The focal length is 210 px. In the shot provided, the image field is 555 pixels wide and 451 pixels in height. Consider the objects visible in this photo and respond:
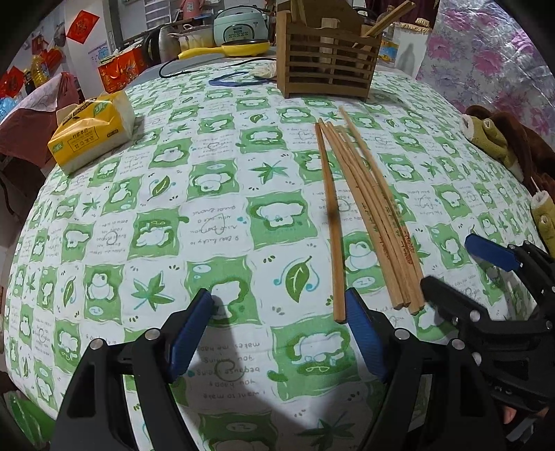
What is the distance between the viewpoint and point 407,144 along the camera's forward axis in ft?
0.70

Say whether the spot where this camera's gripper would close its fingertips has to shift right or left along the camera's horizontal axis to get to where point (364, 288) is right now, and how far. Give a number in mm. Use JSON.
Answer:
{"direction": "right", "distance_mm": 54}

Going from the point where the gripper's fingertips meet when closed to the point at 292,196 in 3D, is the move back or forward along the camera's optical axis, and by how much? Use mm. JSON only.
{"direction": "forward", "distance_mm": 31}

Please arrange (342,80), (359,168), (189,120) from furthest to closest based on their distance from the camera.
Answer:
(342,80), (189,120), (359,168)

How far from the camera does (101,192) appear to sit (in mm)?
161

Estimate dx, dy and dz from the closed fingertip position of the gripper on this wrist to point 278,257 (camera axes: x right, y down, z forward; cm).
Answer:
(0.0, -2.1, 0.4)

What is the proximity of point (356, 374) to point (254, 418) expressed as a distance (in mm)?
61

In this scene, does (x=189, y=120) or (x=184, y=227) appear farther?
(x=189, y=120)

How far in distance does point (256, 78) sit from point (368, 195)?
1.002 feet

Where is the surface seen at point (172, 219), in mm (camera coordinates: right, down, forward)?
(-80, -12, 146)

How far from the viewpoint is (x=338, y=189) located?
167mm

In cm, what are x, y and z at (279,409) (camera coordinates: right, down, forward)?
(0.0, 9.1, 8.6)

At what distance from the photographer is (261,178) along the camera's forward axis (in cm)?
17.0

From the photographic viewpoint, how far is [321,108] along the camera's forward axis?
245 millimetres

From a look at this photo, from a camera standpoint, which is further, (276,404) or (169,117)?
(169,117)

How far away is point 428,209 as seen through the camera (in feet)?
0.53

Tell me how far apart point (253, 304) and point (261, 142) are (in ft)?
0.50

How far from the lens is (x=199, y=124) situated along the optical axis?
0.712 feet

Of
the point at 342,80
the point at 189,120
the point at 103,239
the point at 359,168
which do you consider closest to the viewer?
the point at 103,239

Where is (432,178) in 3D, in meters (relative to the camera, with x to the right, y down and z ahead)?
(0.170, -0.063, 0.184)

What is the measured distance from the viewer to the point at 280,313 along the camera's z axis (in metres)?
0.12

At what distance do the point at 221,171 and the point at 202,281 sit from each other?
0.10 meters

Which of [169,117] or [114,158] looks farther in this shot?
[169,117]

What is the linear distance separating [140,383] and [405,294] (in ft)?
0.48

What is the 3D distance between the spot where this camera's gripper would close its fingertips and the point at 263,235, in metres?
0.04

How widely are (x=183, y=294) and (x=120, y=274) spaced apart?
55mm

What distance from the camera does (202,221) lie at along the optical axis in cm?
14.6
